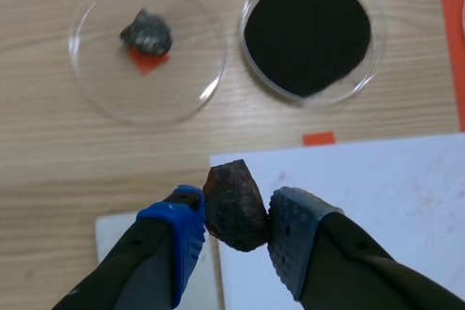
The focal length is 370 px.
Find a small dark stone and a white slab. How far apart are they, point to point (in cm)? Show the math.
Small dark stone: pixel (147, 34), depth ≈ 20.8 cm
White slab: pixel (426, 195), depth ≈ 22.8 cm
Difference across the image ≈ 19.1 cm
Depth difference = 22.8 − 20.8 = 2.0 cm
Straight-line distance = √(difference across the image² + depth difference²) = √(19.1² + 2.0²) = 19.2 cm
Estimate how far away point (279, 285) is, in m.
0.219
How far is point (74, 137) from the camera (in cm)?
22.0
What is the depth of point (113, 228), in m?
0.216
